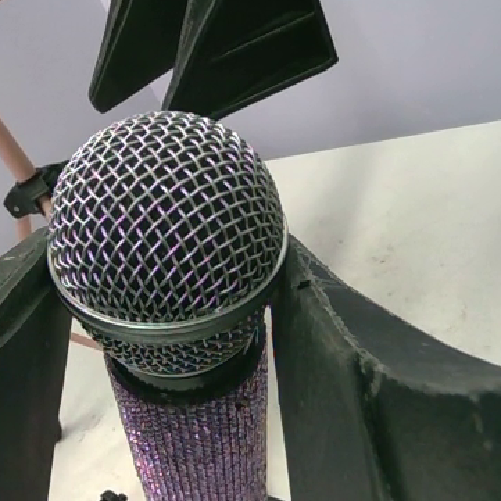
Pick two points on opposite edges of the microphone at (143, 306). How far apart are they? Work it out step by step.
Actual size ~ 3.7 cm
Endpoints: (68, 306), (264, 306)
Size in pixels = 264 - 68 = 196 px
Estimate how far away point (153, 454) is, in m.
0.15
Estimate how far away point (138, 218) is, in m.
0.10
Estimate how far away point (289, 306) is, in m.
0.11
